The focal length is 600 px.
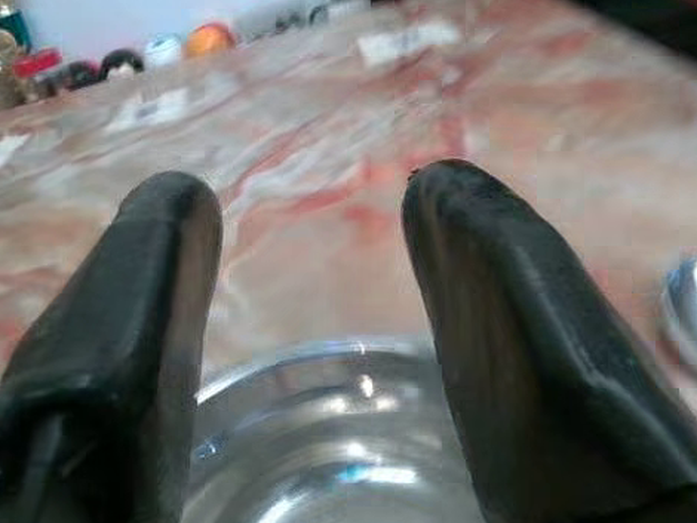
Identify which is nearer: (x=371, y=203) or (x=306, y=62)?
(x=371, y=203)

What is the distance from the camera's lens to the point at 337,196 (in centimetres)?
38.0

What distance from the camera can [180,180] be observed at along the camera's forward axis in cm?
9.2

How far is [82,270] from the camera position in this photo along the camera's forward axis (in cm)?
6.8

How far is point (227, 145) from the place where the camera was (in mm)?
503

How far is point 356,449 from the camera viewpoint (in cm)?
19.9

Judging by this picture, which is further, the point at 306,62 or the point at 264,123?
the point at 306,62

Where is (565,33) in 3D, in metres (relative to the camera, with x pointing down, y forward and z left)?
(-0.201, 0.538, -0.189)

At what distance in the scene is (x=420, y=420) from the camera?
196 mm

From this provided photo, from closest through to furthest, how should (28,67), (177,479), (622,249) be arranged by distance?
1. (177,479)
2. (622,249)
3. (28,67)

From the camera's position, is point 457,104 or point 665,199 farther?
point 457,104

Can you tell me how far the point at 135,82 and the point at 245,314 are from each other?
61.7 centimetres

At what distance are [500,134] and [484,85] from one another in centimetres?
9.6

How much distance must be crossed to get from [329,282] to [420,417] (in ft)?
0.392

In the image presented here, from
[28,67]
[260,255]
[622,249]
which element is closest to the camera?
[622,249]

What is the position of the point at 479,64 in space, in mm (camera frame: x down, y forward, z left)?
(-170, 522, -111)

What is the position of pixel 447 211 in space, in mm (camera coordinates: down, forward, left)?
(-7, 83, -13)

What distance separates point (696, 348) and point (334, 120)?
341 mm

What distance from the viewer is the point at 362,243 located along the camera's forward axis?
327 millimetres

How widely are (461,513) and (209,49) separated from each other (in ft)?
4.129

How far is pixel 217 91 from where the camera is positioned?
0.653 m

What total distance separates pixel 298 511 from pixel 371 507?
0.024 meters

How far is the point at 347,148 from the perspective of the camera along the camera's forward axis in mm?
437
